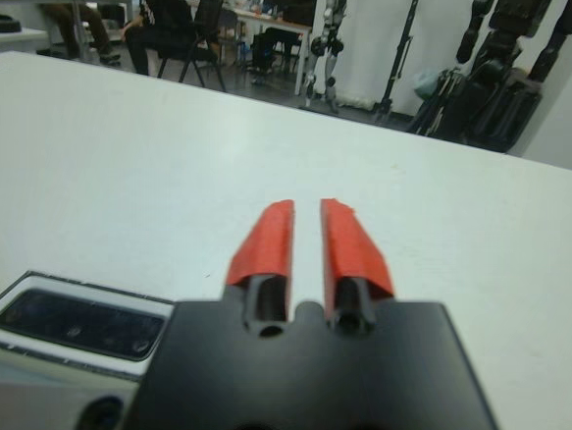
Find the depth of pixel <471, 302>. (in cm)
22.6
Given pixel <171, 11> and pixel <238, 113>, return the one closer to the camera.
pixel <238, 113>
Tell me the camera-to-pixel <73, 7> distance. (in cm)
251.5
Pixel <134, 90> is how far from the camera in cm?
57.6
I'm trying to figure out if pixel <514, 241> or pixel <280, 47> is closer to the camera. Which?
pixel <514, 241>
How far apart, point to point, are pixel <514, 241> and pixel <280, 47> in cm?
341.1
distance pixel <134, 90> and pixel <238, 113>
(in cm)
20.3
